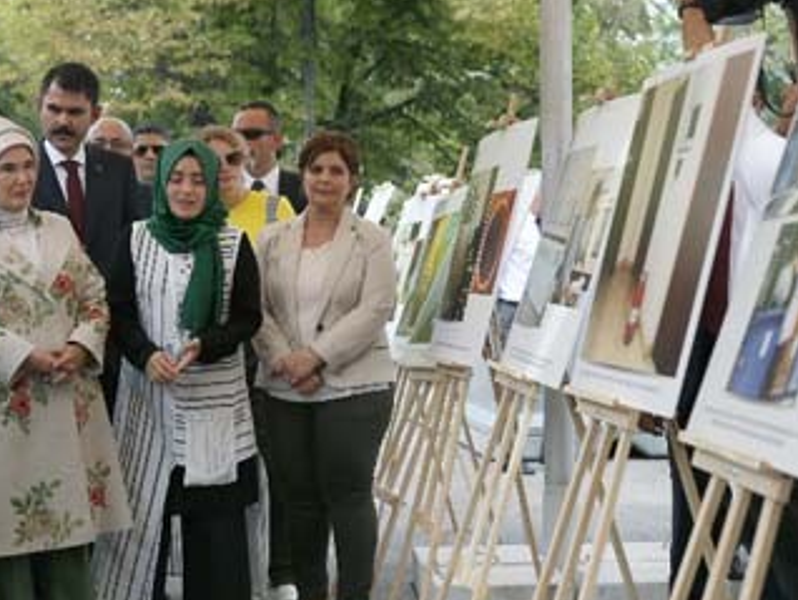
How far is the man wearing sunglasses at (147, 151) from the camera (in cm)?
793.4
